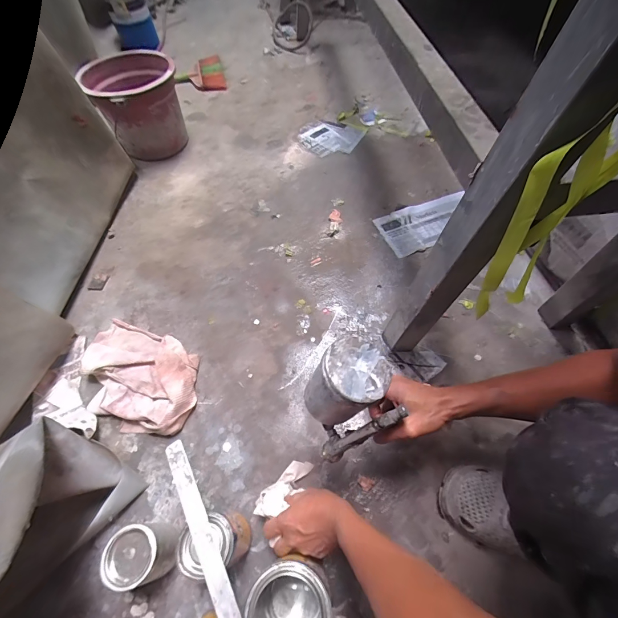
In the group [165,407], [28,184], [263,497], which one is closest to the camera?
[263,497]

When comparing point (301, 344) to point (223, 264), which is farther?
point (223, 264)

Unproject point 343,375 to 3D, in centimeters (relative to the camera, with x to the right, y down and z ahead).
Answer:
(3.7, 7.2, 34.6)

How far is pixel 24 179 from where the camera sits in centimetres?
69.4

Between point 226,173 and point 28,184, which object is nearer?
point 28,184

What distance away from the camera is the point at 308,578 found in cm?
40.6

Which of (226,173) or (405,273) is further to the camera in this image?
(226,173)

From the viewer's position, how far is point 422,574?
0.30 metres

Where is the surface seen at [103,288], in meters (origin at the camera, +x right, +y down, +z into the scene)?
(-0.525, -0.052, 0.819)

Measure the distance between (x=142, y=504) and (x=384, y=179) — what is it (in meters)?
1.00

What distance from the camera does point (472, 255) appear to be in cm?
39.9

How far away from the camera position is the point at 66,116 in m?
0.78

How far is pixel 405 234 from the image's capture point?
0.87 m

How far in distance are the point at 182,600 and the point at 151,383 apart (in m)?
0.36

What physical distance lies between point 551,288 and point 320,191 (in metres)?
0.66

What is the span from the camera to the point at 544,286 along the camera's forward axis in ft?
2.49

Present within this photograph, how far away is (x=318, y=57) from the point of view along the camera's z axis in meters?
1.50

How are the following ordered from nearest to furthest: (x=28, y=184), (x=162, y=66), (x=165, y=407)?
(x=165, y=407) < (x=28, y=184) < (x=162, y=66)

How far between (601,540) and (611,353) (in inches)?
11.14

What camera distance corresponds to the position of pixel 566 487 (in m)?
0.22

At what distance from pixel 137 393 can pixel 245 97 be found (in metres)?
1.32

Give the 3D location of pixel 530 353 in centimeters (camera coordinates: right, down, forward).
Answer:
(46.3, 9.4, 67.1)

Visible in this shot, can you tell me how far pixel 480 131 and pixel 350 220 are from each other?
48.5cm
